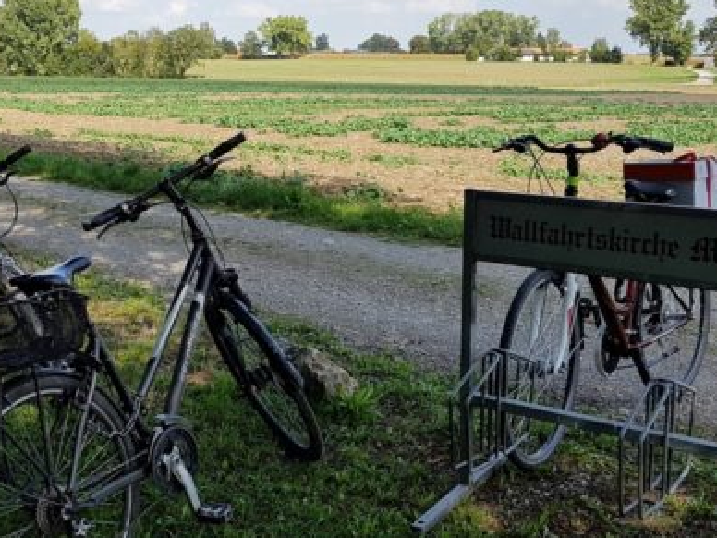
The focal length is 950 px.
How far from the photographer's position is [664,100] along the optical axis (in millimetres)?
52356

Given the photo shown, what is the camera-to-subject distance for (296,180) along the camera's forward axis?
13182mm

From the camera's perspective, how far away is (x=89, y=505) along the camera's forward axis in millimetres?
3297

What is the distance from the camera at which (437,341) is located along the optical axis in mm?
6476

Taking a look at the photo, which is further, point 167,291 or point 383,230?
point 383,230

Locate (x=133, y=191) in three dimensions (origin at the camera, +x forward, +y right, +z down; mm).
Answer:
(12885, -3084, -1066)

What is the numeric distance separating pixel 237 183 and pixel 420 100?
3911 cm

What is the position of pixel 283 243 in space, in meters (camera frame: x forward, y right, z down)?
(9.61, -0.76, -0.26)

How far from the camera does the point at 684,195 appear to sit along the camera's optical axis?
4.50m

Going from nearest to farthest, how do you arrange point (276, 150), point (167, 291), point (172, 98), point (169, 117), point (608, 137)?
point (608, 137), point (167, 291), point (276, 150), point (169, 117), point (172, 98)

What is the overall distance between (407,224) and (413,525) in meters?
6.60

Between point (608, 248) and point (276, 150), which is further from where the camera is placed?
point (276, 150)

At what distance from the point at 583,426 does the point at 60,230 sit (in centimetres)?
762

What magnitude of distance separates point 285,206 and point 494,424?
23.3ft

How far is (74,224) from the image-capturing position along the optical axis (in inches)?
415

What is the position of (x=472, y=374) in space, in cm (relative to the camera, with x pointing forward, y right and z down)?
(428, 51, 47)

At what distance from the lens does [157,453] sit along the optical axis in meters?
3.58

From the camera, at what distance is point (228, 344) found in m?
4.17

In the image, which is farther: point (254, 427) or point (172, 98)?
point (172, 98)

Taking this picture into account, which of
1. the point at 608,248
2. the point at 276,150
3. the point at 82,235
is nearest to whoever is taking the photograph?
the point at 608,248

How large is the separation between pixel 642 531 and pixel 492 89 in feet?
218

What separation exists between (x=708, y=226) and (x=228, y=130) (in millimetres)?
26098

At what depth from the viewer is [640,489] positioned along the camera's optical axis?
12.2 feet
